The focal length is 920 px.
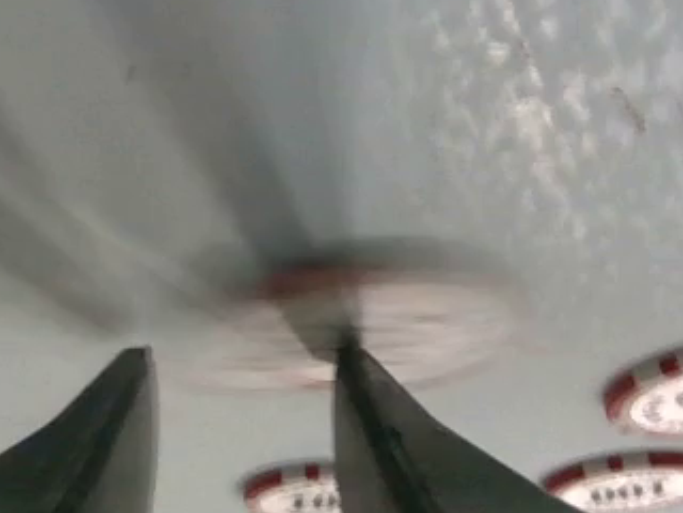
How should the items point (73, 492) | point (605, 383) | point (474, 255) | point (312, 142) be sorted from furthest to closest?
point (605, 383) > point (474, 255) > point (312, 142) > point (73, 492)

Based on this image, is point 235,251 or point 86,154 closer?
point 86,154

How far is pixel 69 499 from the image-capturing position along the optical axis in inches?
3.33

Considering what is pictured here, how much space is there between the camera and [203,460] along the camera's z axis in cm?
19.8

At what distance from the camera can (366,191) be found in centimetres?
11.7

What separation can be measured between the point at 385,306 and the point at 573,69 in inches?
2.11

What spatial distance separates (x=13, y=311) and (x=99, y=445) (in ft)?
0.149

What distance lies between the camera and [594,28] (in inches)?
3.78

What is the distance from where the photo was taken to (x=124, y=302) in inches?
5.36

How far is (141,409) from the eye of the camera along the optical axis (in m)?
0.112

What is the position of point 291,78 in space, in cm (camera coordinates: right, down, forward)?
(-0.6, -1.9, 9.8)

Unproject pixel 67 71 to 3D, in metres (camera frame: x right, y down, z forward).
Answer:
(-0.029, -0.019, 0.094)

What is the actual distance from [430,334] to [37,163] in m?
0.073

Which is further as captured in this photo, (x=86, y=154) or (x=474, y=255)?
(x=474, y=255)

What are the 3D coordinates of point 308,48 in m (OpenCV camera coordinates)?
(-0.004, -0.021, 0.094)

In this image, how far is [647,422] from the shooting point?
7.34 inches

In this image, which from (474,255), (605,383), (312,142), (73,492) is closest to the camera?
(73,492)

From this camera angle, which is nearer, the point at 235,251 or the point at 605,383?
the point at 235,251

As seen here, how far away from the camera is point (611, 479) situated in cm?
21.8

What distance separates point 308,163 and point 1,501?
52 mm

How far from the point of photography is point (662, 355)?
16.7 centimetres
